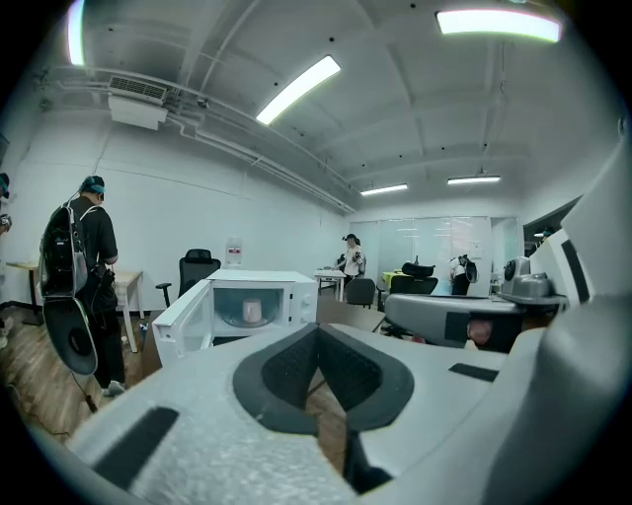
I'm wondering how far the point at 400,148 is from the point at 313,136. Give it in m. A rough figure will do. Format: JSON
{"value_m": 2.1}

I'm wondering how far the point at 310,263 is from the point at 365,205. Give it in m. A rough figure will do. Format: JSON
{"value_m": 2.8}

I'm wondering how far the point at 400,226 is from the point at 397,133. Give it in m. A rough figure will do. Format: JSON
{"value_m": 2.6}

